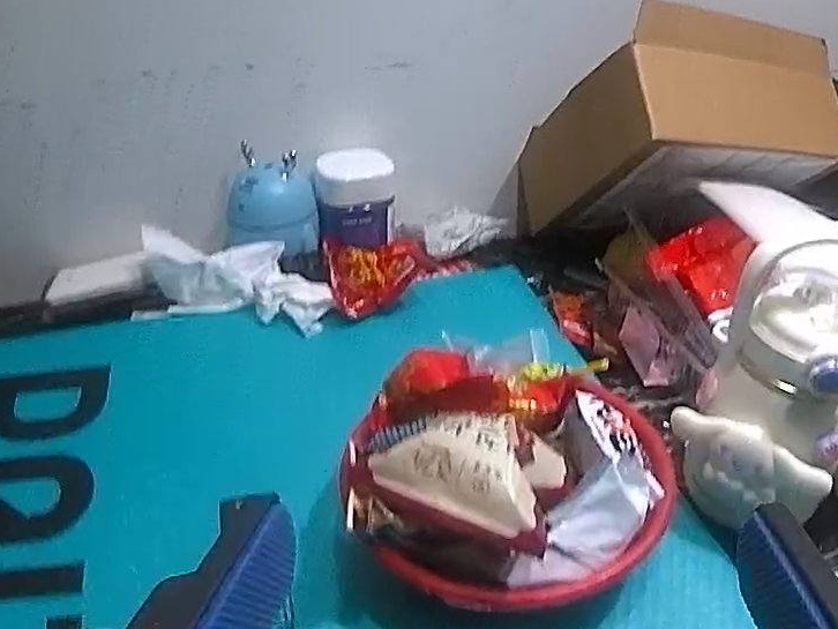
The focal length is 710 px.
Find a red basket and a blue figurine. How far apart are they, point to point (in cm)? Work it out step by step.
Red basket: at (464, 594), depth ≈ 30.6 cm
Blue figurine: at (271, 199), depth ≈ 57.8 cm
Difference in the image plane ≈ 29.3 cm
Depth difference = 57.8 - 30.6 = 27.2 cm
Straight-line distance = sqrt(difference in the image plane^2 + depth difference^2) = sqrt(29.3^2 + 27.2^2) = 40.0 cm
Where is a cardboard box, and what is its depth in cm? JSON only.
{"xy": [708, 94], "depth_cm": 53.5}
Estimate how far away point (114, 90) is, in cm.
53.2
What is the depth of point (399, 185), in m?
0.69
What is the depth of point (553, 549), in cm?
32.4
